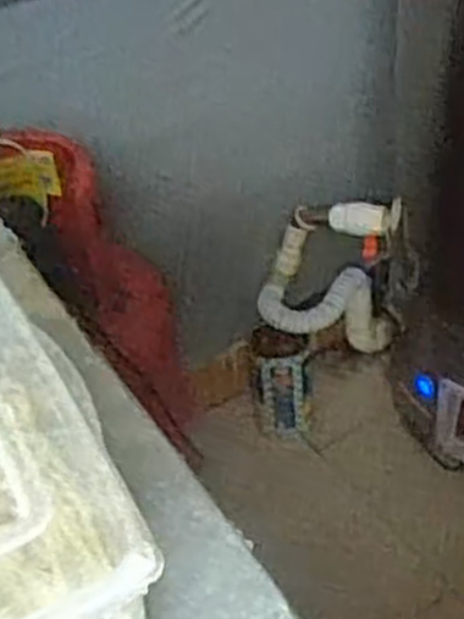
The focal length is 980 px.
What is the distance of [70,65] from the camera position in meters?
1.270

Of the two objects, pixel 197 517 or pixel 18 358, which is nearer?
pixel 18 358

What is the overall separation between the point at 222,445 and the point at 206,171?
41.6 cm

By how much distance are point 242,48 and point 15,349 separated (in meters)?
0.967

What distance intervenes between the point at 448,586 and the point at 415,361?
1.061 ft

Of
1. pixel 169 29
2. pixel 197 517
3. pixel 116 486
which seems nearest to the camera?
pixel 116 486

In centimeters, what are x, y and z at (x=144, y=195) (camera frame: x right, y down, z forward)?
(-12.3, -16.3, 144.1)

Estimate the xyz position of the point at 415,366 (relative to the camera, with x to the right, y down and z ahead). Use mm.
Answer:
(261, 82, 1367)

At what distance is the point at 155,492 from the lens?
525 mm

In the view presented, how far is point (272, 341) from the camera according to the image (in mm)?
1496

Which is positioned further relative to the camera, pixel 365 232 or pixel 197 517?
pixel 365 232

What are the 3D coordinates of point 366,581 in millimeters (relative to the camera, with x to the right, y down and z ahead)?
(195, 393, 1389)

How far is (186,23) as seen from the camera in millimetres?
1291

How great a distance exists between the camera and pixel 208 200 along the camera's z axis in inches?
57.69

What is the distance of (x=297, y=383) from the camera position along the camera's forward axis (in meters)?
1.510

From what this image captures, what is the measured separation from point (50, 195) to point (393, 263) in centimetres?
61.2

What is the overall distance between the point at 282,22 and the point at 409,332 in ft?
1.510

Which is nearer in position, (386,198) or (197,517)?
(197,517)

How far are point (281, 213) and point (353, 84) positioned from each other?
0.732ft

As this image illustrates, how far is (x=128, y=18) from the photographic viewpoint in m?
1.265

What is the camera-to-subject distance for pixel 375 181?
147.5cm

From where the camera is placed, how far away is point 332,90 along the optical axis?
138.9 centimetres

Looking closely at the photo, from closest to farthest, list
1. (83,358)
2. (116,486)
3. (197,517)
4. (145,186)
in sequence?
(116,486), (197,517), (83,358), (145,186)
